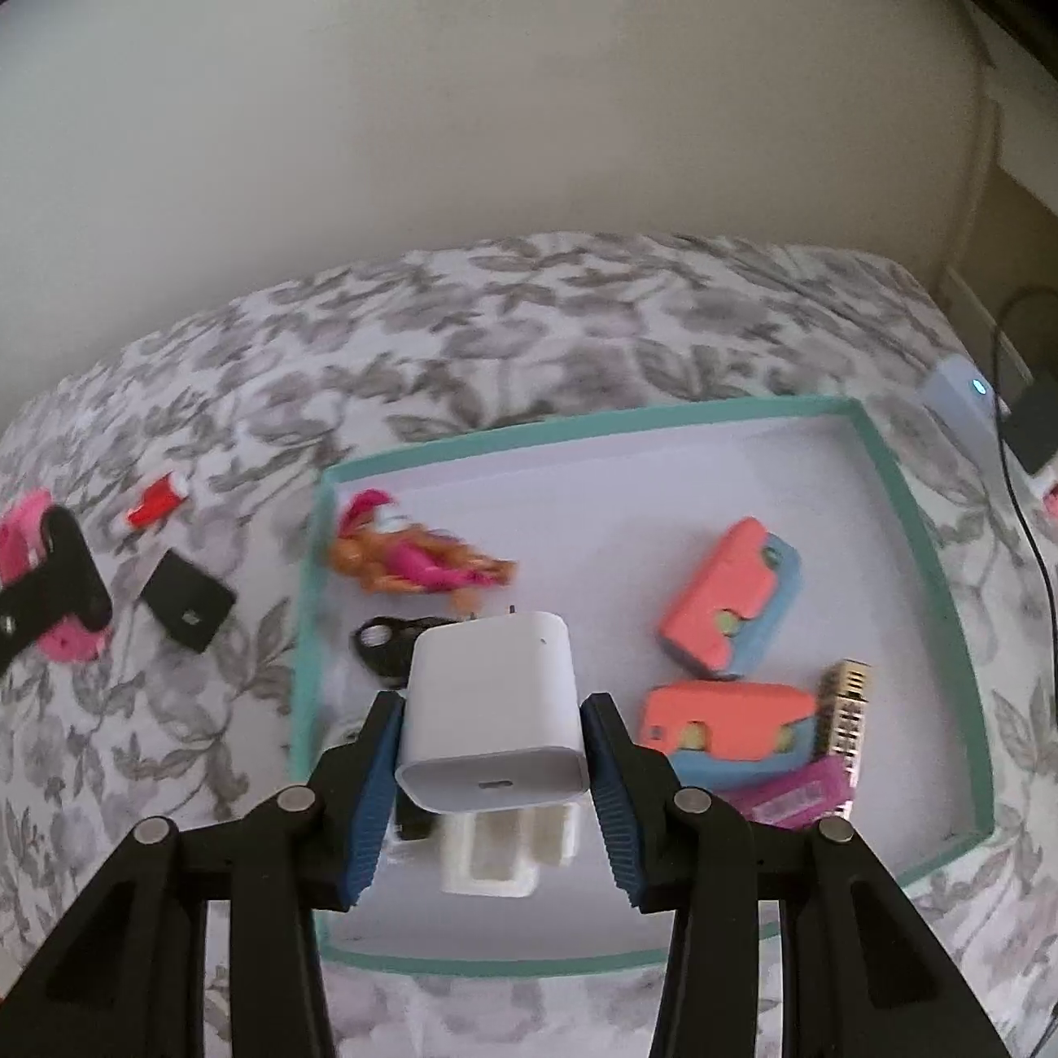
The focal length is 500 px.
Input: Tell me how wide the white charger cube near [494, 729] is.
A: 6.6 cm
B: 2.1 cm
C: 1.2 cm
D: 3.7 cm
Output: D
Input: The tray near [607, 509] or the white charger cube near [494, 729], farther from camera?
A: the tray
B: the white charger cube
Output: A
